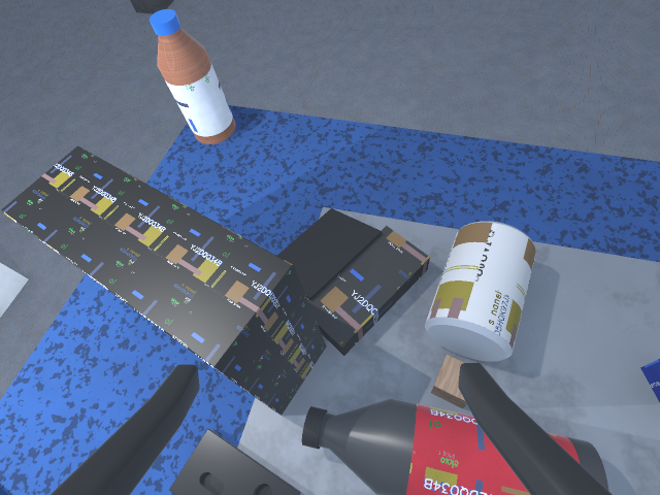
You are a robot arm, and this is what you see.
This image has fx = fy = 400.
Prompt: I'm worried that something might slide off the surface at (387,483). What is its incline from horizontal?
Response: 49°.

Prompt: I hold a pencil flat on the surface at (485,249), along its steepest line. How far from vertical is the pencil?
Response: 76°.

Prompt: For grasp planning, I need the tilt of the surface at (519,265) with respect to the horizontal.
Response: 37°.

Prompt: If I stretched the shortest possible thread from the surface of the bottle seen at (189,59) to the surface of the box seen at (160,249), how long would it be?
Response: 17 cm.

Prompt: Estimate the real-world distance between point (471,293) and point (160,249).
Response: 24 cm.

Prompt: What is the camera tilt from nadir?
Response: 32°.

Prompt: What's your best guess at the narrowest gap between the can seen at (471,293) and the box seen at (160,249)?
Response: 9 cm.

